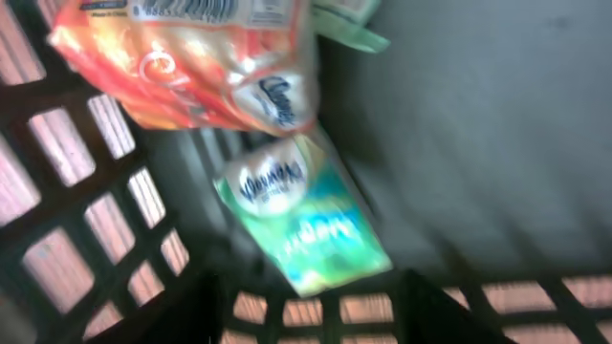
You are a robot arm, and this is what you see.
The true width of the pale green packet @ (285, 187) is 5.0 centimetres.
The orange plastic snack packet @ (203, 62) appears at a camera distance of 8.9 centimetres.
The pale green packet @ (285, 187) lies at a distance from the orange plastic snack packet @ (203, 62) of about 5.9 centimetres.
